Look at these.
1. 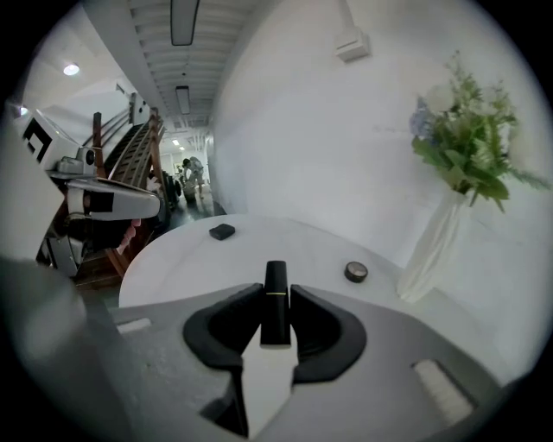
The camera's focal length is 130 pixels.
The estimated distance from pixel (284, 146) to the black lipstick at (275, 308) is 61.7 centimeters.
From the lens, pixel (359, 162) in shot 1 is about 29.8 centimeters away.
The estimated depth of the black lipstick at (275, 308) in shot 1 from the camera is 9.5 centimeters.
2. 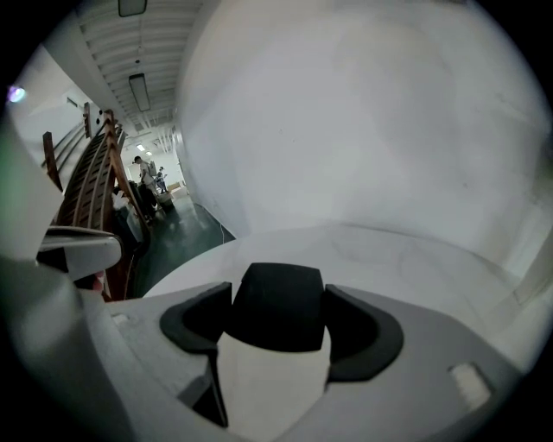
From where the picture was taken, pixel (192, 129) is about 114.6 centimeters away.
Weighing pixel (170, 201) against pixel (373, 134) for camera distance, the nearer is pixel (373, 134).
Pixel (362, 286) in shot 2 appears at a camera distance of 15.0 centimeters.
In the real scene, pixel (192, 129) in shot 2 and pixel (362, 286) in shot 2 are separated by 185.7 centimeters, point to point.
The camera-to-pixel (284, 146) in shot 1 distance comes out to 55.3 centimeters.
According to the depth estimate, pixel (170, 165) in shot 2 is 307.4 centimeters from the camera.
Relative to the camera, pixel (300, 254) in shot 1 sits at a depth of 32.4 centimeters.
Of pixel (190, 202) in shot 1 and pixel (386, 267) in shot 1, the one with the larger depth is pixel (190, 202) in shot 1.
